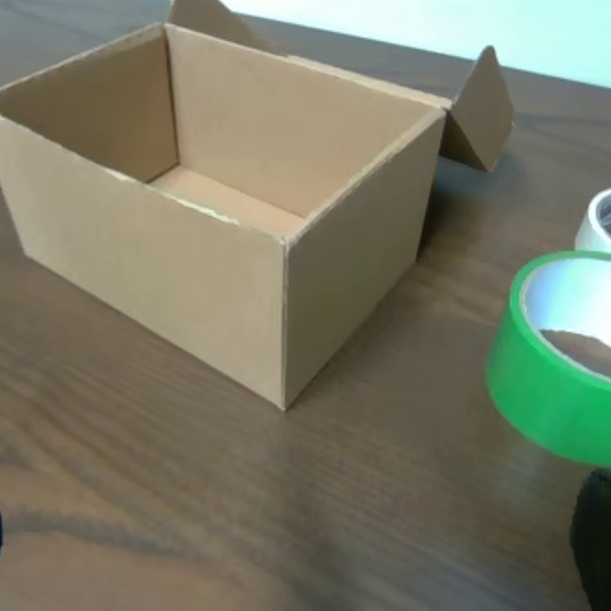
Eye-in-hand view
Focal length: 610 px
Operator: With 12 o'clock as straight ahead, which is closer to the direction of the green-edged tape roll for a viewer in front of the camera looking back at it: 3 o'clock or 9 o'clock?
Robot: 9 o'clock.
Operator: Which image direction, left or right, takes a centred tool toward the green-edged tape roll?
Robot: Right.
